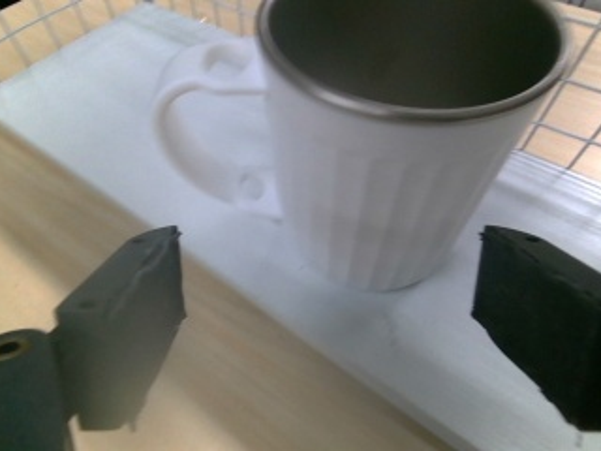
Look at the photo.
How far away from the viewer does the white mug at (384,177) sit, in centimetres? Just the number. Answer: 11.2
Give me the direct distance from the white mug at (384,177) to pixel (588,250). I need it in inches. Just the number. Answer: 5.5
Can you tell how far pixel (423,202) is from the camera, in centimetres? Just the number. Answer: 12.0
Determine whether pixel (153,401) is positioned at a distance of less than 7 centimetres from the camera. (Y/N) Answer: N
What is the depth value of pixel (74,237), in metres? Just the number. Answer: 0.215
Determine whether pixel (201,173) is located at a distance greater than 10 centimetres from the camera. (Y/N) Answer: Y
